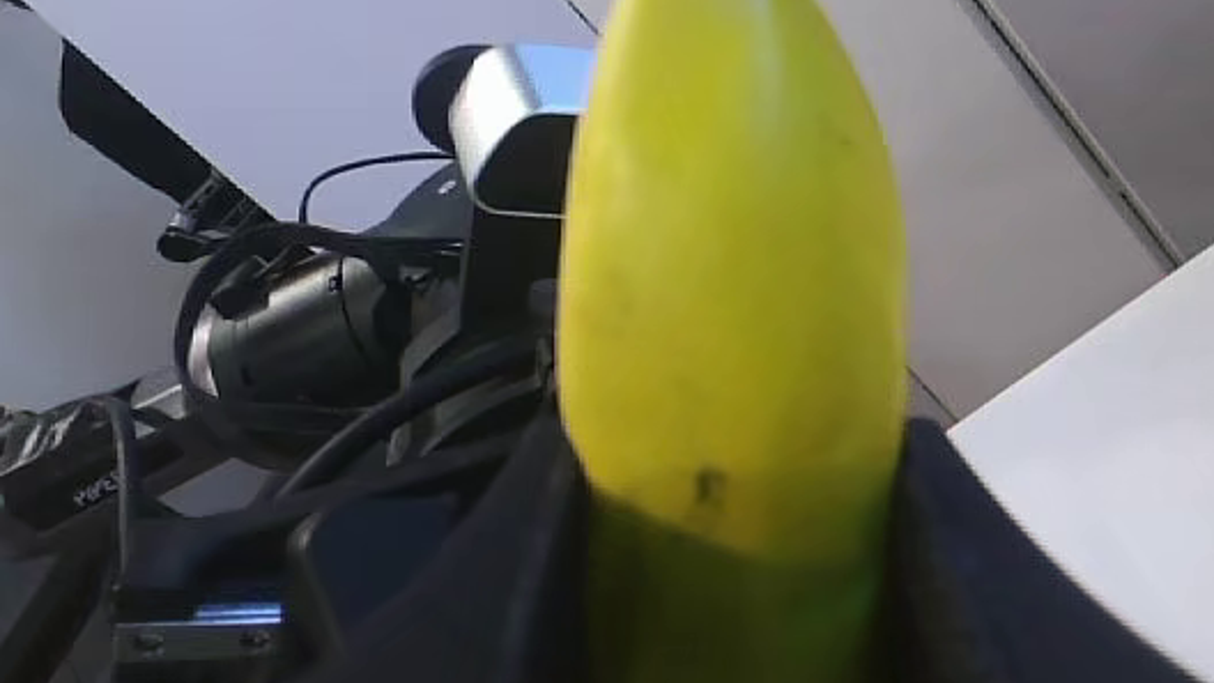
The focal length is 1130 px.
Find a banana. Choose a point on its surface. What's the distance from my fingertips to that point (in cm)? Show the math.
Where the fingertips would meet: pixel (729, 448), depth ≈ 12.1 cm
Banana: pixel (732, 233), depth ≈ 9.0 cm
Forward = object depth − fingertip depth = 9.0 − 12.1 = -3.1 cm
Right of the fingertips ≈ 0.1 cm
Down from the fingertips ≈ -2.4 cm
Total distance = √(forward² + right² + down²) = √((-3.1)² + 0.1² + (-2.4)²) = 3.9 cm
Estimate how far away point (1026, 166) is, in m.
1.268
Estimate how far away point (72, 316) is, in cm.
228.3
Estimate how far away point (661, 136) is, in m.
0.091
